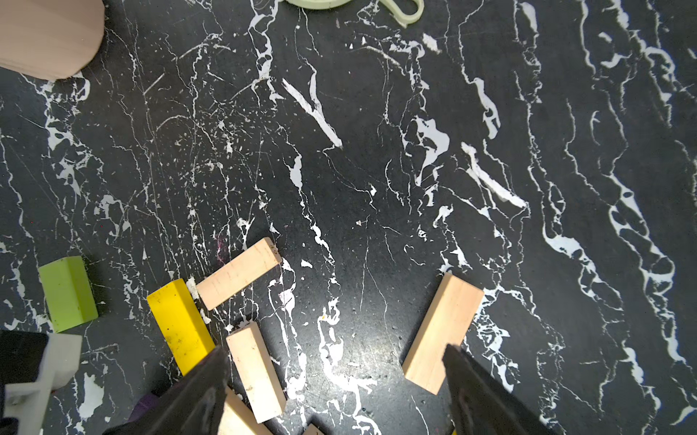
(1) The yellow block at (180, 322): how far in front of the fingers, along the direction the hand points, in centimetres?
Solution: 9.4 cm
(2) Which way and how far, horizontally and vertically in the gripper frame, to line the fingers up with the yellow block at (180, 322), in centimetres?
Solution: left by 14.3 cm; down by 8.6 cm
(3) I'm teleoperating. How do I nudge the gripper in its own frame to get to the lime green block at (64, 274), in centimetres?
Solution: left by 25.6 cm; down by 5.5 cm; forward by 11.6 cm
